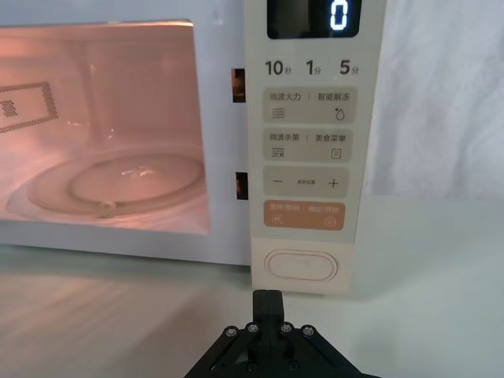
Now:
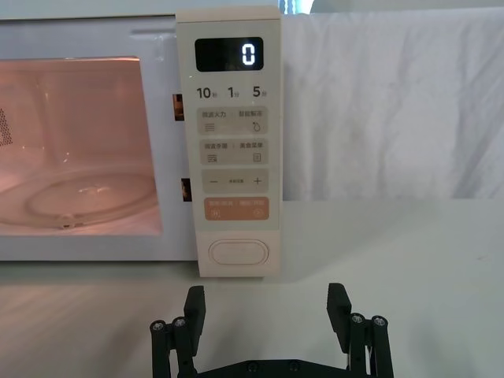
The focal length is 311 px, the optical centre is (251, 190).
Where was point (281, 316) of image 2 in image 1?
[350, 349]
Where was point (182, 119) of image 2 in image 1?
[242, 100]
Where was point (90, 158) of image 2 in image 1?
[134, 136]
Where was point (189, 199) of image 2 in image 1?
[244, 197]
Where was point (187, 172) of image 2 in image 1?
[245, 166]
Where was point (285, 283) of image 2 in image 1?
[352, 303]
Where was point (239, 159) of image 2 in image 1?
[313, 155]
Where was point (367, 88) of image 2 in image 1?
[455, 63]
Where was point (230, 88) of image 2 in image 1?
[309, 62]
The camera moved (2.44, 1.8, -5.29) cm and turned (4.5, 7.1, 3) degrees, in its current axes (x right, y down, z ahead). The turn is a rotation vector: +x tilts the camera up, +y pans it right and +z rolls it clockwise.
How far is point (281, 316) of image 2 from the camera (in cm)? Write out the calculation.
In image 1: (350, 349)
Lens distortion: small
Without the rotation = (350, 349) rotated by (-4.5, -7.1, -3) degrees = (321, 371)
Shift in y = 371 - 316 = 55 px
Pixels from centre = 371 - 190 = 181 px
Depth = (focal length * move down - pixels from centre * move ahead) / shift = (311 * 1.8 - 181 * (-5.29)) / 55 = (559.8 - (-957.49)) / 55 = 1517.29 / 55 = 27.6 cm
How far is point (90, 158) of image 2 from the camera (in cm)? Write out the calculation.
In image 1: (134, 136)
Lens distortion: small
Without the rotation = (134, 136) rotated by (-4.5, -7.1, -3) degrees = (87, 166)
Shift in y = 166 - 158 = 8 px, too small to triangulate
Depth by eye ≈ 57.1 cm
